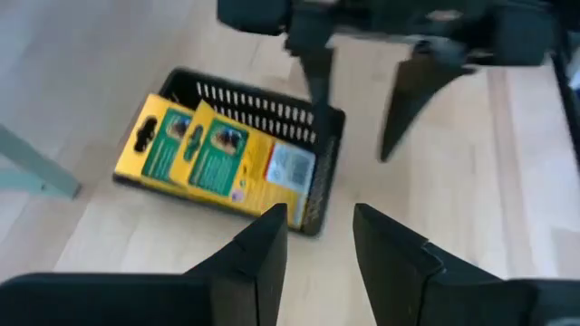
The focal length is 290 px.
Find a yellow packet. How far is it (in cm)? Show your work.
Pixel: (242, 170)
Edges: (230, 206), (264, 133)
Span in pixels = √((264 − 230)² + (206 − 133)²) = 81 px
Actual span ≈ 7.0 cm
Distance from the camera = focal length × actual span ÷ span in pixels = 290 × 7.0 ÷ 81 = 25.1 cm
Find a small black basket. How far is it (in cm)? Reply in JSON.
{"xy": [273, 112], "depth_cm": 25.0}
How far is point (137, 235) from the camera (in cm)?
24.3
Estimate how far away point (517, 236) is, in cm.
27.3
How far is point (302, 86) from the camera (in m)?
0.33
